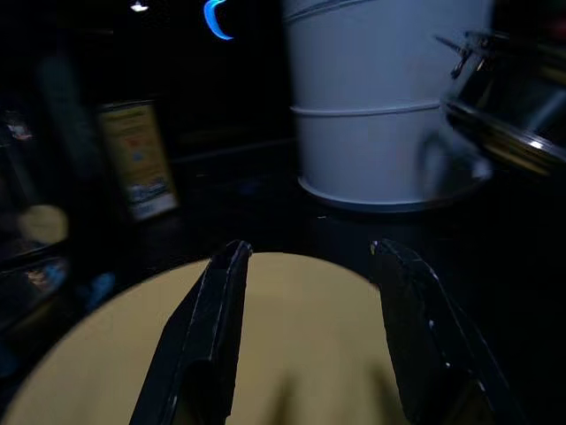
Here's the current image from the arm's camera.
Input: Can you estimate how far point x=0, y=216 is from point x=183, y=365? (in millimetres)
Output: 313
Input: By how much does the camera's distance to point x=390, y=235 exceed its distance to point x=309, y=397? (in millimetres)
Output: 162
Input: distance from camera to point x=183, y=365? (in millimetres)
Output: 64
Input: Depth to point x=488, y=51, please. (in millimetres)
Output: 188
